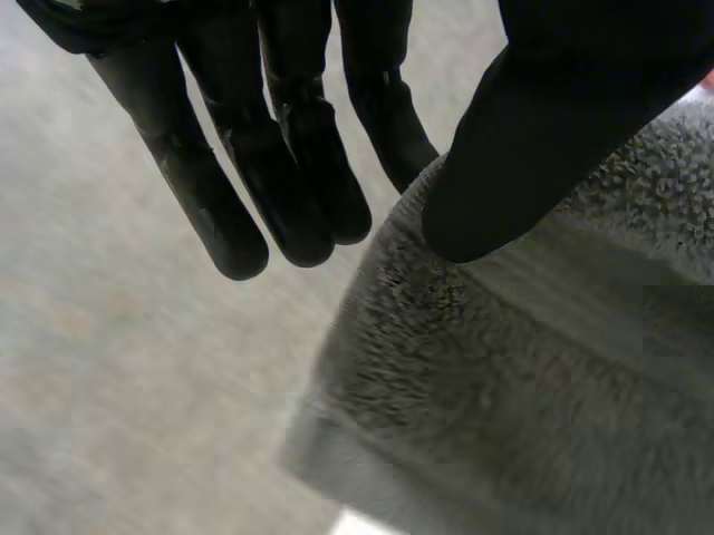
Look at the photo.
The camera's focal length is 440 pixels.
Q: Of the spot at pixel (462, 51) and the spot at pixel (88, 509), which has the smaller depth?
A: spot at pixel (88, 509)
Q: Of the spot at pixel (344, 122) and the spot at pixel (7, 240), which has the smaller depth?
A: spot at pixel (7, 240)
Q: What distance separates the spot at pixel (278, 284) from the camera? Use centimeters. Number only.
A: 61.8
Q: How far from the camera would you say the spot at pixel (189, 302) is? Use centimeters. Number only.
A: 58.7
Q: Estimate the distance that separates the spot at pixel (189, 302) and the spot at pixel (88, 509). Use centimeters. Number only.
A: 28.0
